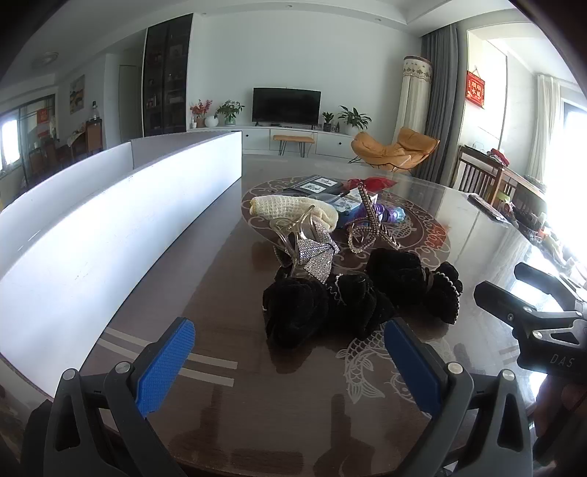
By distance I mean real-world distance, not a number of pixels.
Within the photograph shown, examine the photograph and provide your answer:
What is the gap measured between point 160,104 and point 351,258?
3.684m

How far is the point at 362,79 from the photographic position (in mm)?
2169

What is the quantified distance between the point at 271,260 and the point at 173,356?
15.1 cm

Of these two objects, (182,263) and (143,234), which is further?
(182,263)

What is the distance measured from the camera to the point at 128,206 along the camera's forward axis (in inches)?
5.94

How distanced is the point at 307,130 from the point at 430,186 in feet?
7.931

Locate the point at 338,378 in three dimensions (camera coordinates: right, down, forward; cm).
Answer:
(3.3, 8.2, 12.8)

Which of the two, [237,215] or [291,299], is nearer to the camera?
[291,299]

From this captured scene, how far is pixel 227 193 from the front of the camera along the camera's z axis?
357mm

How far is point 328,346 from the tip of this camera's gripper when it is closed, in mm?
47

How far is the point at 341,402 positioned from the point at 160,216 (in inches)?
8.91

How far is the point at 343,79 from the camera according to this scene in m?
2.202

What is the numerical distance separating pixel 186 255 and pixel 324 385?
0.180m

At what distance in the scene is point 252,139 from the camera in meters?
2.626

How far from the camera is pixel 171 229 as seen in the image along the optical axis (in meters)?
0.225

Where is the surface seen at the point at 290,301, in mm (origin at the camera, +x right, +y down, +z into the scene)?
(2, 29, 134)

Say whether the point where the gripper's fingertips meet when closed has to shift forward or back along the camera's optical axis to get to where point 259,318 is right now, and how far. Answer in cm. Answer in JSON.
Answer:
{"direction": "forward", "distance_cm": 3.4}

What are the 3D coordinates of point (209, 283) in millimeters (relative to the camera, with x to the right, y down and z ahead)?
(-69, 27, 190)

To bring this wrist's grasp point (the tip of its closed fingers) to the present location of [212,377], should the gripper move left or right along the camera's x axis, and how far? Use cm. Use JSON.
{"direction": "left", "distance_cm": 4.7}

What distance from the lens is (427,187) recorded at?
1.806ft

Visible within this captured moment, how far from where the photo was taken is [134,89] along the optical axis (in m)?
2.523

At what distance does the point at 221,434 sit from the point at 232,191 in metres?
0.348

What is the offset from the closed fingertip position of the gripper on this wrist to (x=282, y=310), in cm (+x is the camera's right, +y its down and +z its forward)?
(-0.3, 0.1, 0.6)

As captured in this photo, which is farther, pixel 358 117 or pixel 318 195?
pixel 358 117

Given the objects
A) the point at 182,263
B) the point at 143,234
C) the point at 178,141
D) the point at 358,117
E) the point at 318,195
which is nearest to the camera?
the point at 143,234

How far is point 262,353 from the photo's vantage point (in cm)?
14.1

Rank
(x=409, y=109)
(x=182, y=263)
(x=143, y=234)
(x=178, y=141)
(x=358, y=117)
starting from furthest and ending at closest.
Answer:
1. (x=358, y=117)
2. (x=409, y=109)
3. (x=178, y=141)
4. (x=182, y=263)
5. (x=143, y=234)
